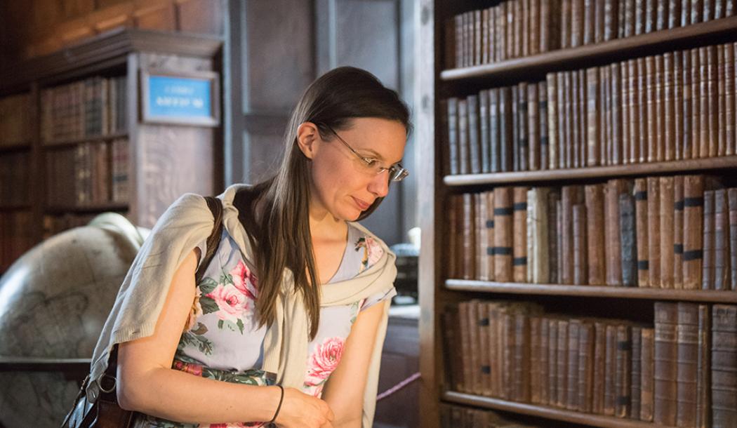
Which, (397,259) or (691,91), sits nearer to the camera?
(691,91)

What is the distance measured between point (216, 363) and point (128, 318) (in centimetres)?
24

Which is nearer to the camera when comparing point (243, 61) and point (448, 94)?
point (448, 94)

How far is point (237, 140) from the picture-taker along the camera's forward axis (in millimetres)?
4789

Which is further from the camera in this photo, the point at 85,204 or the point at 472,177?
the point at 85,204

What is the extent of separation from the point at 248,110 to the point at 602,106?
103 inches

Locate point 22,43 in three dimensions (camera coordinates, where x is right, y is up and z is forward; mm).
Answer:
(-2756, 1354, 6527)

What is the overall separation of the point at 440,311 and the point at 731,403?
108 cm

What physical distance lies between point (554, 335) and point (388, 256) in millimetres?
881

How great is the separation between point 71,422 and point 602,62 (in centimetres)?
206

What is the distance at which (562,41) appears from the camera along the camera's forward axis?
2746 millimetres

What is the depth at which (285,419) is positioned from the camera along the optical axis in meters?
1.76

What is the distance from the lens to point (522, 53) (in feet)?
9.34

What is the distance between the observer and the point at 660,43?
2.58 metres

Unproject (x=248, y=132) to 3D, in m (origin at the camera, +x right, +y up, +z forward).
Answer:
(-0.70, 0.48, 4.81)

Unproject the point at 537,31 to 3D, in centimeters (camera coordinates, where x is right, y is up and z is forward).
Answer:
(58, 62, 280)

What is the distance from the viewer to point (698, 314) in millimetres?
2410

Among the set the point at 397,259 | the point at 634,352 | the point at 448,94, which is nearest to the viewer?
the point at 634,352

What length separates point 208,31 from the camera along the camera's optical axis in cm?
495

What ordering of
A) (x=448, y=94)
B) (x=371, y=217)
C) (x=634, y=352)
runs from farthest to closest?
(x=371, y=217)
(x=448, y=94)
(x=634, y=352)

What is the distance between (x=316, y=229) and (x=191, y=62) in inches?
122

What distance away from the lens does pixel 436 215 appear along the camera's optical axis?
3.06 m

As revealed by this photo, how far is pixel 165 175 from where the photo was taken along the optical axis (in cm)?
480
